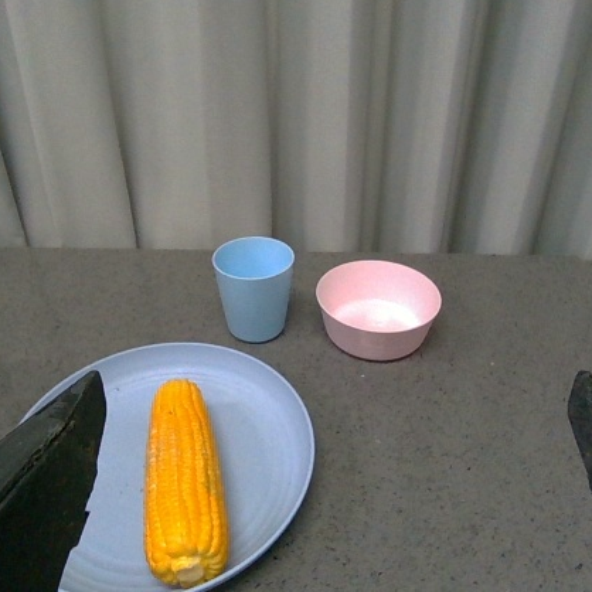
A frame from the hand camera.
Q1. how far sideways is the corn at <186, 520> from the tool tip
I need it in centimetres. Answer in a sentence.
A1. Lining my fingers up with the corn at <186, 520> takes a sideways move of 6.4 centimetres to the left.

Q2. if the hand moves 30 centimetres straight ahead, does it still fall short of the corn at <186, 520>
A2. no

